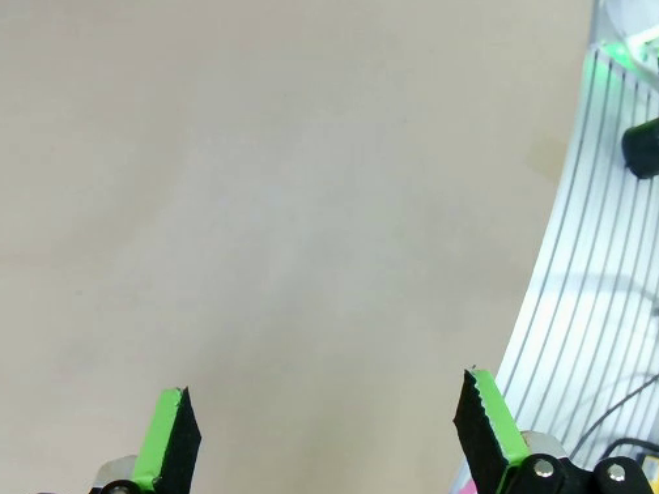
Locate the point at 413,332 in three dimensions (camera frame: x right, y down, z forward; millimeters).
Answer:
(69, 69, 377)

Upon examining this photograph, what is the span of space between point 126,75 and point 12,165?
0.407 feet

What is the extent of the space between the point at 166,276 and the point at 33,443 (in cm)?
18.7

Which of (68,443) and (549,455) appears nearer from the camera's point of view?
(549,455)

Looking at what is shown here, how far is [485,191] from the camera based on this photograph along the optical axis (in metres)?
0.400

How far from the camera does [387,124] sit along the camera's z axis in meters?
0.390

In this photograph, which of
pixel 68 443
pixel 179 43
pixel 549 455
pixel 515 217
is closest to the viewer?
pixel 549 455

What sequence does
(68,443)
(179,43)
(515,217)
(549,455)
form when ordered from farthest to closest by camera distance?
(515,217) → (179,43) → (68,443) → (549,455)

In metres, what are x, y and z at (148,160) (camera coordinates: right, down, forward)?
(-0.143, -0.071, 0.354)

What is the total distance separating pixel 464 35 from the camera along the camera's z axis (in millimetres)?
413

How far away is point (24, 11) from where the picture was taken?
0.346 m

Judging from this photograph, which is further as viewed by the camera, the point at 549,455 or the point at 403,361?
the point at 403,361

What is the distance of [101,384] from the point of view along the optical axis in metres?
0.331

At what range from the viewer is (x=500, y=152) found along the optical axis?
40.6cm

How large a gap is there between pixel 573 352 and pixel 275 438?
41.9 cm

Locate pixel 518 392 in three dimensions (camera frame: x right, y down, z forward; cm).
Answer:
(23.6, 17.6, 53.6)

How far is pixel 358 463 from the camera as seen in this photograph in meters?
0.359

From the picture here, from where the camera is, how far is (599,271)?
57.6 centimetres

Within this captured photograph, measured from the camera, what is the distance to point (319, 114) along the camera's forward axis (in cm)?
38.1

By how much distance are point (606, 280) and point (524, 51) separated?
13.30 inches

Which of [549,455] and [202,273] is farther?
[202,273]

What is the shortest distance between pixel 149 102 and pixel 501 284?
1.096 ft

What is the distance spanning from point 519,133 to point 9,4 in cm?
50.6
